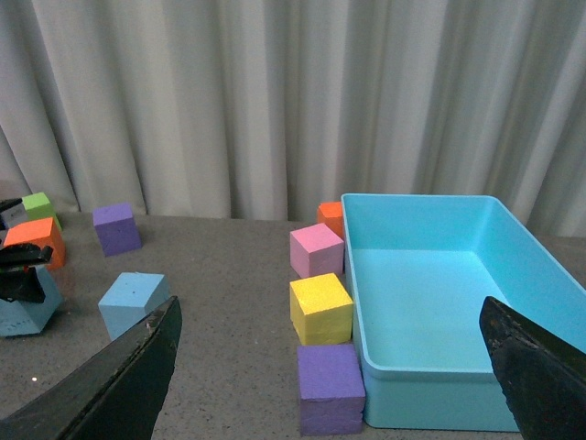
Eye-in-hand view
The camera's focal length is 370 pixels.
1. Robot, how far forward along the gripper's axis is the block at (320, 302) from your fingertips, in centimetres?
It's 24.1 centimetres.
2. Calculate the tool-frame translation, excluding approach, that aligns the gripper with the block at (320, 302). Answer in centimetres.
Go 2.2 centimetres to the right and 21.5 centimetres down.
